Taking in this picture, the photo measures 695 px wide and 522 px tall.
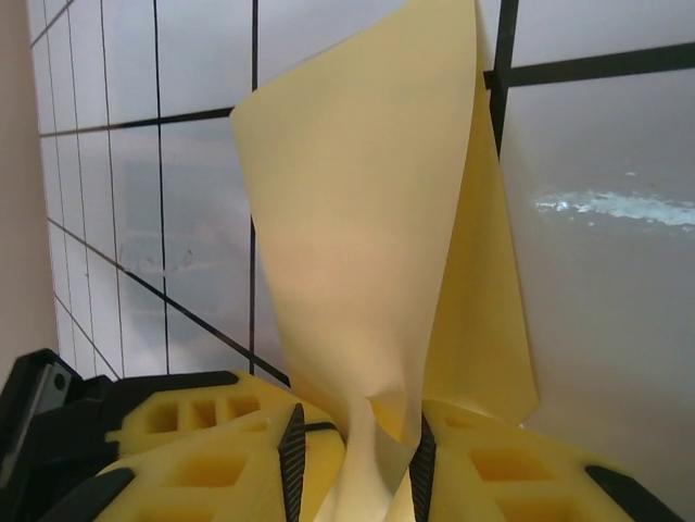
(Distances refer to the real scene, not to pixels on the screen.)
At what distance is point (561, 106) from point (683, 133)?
2.1cm

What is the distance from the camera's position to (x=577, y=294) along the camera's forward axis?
0.272 ft

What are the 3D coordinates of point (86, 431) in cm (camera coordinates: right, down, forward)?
(-7.5, 4.8, 12.2)

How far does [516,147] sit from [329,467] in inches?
4.09

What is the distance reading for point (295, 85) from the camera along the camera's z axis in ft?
0.455

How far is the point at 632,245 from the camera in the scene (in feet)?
0.247

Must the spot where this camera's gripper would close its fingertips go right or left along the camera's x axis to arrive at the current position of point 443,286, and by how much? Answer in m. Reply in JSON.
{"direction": "right", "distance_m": 0.021}

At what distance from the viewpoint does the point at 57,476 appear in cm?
11.8

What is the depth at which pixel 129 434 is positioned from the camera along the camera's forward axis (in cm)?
12.2

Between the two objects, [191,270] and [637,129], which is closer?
[637,129]

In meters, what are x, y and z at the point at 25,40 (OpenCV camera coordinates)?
(-0.385, -0.269, 0.509)

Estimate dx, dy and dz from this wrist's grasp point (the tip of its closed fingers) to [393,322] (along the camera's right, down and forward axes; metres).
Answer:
(0.011, -0.019, 0.025)

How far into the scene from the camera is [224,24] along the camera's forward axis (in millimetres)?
170

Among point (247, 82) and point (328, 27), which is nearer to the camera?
point (328, 27)

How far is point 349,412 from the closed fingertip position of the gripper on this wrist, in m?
0.043

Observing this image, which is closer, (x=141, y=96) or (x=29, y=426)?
(x=29, y=426)

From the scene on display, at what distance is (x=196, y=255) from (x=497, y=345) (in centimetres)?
16.2

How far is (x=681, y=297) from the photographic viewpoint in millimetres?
71

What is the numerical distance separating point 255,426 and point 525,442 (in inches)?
1.84

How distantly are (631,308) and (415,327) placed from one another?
50 mm

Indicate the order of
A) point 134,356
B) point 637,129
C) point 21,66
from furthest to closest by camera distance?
point 21,66 → point 134,356 → point 637,129

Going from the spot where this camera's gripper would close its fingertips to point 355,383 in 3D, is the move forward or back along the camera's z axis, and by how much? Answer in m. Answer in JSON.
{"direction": "forward", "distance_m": 0.039}

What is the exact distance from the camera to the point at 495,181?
9.3cm

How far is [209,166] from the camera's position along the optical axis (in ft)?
0.634

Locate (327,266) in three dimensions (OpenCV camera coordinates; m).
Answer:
(-0.006, 0.000, 0.135)

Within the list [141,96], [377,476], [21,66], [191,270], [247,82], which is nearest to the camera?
[377,476]
